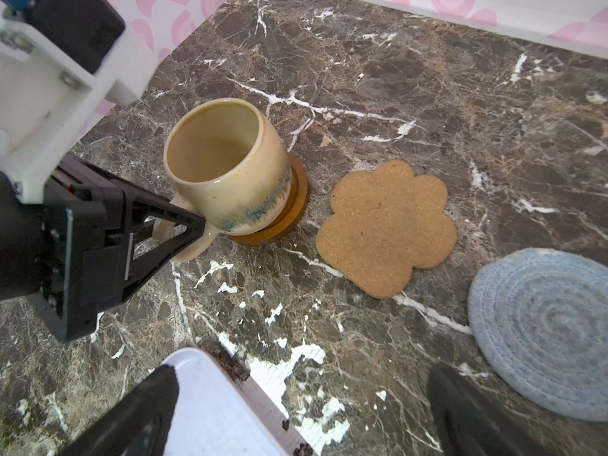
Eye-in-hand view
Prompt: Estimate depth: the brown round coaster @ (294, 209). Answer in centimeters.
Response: approximately 26.5 cm

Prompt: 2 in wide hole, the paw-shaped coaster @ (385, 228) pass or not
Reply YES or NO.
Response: NO

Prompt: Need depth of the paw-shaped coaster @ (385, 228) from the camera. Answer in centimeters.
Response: approximately 24.0 cm

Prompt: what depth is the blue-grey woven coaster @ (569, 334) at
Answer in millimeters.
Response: approximately 180 mm

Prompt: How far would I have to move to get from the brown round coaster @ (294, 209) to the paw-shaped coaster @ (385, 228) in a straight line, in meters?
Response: approximately 0.090 m

